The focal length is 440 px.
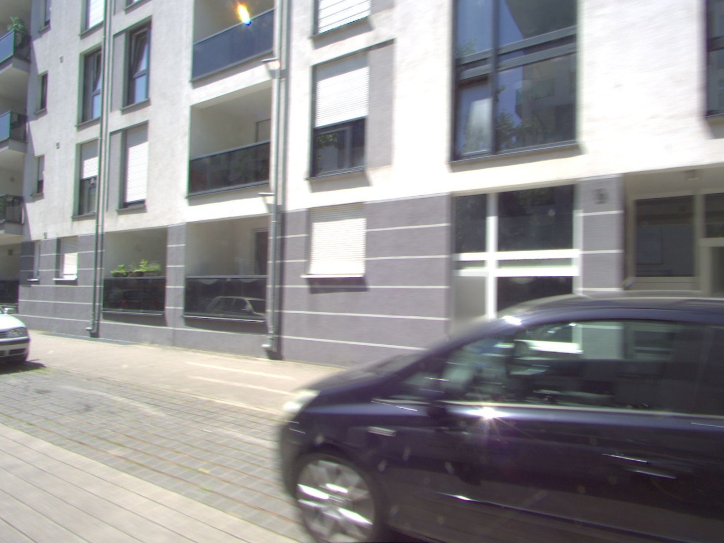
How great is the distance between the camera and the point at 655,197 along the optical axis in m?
7.83

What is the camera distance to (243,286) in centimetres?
1023

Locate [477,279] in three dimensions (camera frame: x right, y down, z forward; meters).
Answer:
(1.89, 0.13, 7.16)

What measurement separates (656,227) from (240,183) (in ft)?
32.8

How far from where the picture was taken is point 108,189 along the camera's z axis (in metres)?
13.6

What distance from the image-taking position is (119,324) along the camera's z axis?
1283 centimetres

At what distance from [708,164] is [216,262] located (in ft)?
34.9

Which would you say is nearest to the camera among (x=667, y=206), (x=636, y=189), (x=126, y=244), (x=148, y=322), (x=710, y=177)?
(x=710, y=177)

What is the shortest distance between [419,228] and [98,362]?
21.7ft

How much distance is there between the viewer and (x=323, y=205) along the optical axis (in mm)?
8930

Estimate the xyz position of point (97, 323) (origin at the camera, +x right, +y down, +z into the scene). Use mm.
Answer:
(-7767, 1464, 13468)

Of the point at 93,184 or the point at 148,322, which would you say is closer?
the point at 148,322

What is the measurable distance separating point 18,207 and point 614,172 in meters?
22.2

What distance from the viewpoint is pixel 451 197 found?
7.41 metres

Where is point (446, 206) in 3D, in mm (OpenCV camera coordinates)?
(1417, -1046, 7358)

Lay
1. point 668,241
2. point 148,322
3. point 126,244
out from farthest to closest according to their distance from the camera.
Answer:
1. point 126,244
2. point 148,322
3. point 668,241

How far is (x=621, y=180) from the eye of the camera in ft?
19.5

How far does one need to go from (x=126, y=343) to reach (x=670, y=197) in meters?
12.5

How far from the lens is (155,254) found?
580 inches

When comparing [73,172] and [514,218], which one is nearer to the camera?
[514,218]

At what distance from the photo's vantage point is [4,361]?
8927 mm

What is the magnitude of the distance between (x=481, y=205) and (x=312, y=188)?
3.48m
